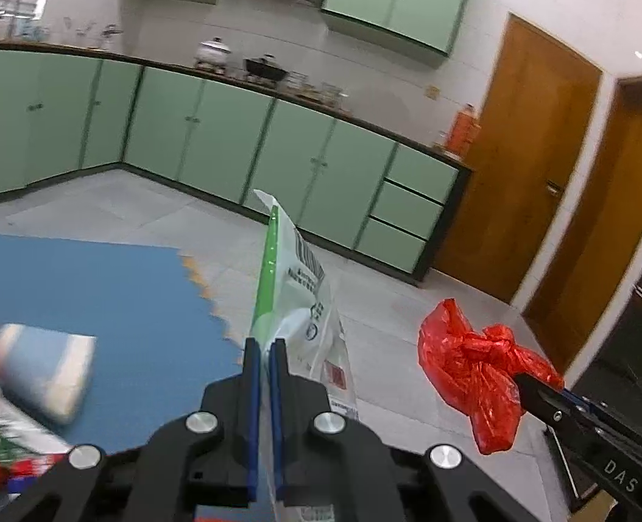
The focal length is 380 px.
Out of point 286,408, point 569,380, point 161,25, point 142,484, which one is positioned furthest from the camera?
point 161,25

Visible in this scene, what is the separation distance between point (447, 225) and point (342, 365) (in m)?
2.090

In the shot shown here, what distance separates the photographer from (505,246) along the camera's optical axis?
8.633 ft

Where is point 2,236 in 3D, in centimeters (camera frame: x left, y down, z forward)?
(42.1, -3.3, 36.5)

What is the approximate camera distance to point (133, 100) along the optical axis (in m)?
2.089

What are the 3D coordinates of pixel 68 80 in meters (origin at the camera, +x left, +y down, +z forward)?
(1.265, -0.954, 1.441)

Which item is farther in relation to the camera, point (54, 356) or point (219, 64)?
point (219, 64)

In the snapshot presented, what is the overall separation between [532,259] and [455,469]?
3.051 meters

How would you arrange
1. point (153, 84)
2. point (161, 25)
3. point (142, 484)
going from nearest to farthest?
point (142, 484) < point (153, 84) < point (161, 25)

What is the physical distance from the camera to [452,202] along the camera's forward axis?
205.2 centimetres

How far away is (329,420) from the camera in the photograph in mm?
81

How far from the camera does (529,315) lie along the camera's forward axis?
8.356ft

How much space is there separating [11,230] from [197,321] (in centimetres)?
139.9

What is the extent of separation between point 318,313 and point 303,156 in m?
2.038

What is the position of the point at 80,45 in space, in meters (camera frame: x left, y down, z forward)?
(1.596, -1.515, 1.873)

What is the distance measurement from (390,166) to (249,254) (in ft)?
3.028

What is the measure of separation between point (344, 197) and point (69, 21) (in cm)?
216.9

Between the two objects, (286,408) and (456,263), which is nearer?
(286,408)

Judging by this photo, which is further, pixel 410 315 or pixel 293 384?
pixel 410 315

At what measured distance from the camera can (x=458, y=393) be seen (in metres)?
0.190

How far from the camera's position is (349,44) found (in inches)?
90.86

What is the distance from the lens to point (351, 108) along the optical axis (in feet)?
8.062

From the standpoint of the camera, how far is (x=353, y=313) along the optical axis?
1.671 meters
